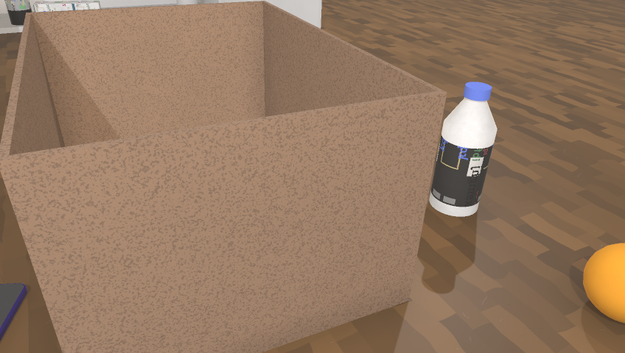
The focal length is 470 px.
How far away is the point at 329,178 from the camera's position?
1.169ft

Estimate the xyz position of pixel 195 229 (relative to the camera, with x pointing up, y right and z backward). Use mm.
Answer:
(-36, -80, -325)

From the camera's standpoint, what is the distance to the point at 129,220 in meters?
0.30

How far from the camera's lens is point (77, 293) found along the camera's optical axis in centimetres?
30.9

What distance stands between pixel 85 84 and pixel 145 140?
406mm

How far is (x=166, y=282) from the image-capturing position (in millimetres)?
336

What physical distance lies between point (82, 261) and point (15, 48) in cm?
114.8

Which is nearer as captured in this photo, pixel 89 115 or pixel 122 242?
pixel 122 242

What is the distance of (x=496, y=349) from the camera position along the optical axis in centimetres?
42.7

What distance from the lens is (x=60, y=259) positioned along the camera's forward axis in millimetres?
293

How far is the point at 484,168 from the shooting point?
0.58m

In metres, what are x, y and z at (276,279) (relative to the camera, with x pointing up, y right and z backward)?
(-0.083, -0.029, -0.382)

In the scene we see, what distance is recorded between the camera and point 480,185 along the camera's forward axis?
1.949 feet

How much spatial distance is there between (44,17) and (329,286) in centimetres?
46.6

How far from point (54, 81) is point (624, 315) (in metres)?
0.68

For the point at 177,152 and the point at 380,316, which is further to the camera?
the point at 380,316

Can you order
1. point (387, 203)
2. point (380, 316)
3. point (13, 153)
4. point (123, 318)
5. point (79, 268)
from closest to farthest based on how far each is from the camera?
point (13, 153) < point (79, 268) < point (123, 318) < point (387, 203) < point (380, 316)
